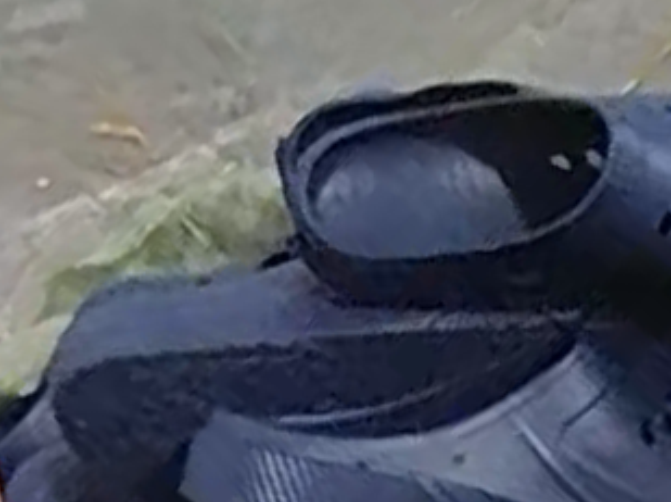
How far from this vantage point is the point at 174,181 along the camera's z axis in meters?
1.52

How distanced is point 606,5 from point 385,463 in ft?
4.51

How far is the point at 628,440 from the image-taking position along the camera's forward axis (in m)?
0.70

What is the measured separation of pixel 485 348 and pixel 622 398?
68mm

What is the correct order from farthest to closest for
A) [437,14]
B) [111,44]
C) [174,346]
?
[437,14], [111,44], [174,346]

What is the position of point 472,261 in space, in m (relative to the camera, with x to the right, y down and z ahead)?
(0.066, 0.005, 0.739)

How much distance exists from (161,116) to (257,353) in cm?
91.0

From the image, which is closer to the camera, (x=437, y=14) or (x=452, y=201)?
(x=452, y=201)

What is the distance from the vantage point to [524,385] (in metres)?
0.70

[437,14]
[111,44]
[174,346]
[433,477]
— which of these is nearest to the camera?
[433,477]

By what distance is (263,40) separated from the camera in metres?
1.70

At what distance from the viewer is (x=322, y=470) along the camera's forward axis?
677mm

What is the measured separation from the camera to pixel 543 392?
2.293 ft

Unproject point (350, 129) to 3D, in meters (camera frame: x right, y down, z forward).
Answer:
(0.008, -0.062, 0.786)

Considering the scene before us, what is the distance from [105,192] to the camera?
5.136 ft

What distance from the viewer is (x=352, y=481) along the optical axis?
2.205 feet

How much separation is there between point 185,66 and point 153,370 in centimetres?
99.5

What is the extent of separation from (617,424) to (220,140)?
943 mm

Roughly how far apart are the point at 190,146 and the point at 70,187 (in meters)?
0.13

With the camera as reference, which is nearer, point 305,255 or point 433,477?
point 433,477

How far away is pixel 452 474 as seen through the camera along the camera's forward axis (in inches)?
26.81

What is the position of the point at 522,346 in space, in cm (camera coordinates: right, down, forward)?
(8.8, 4.5, 72.2)
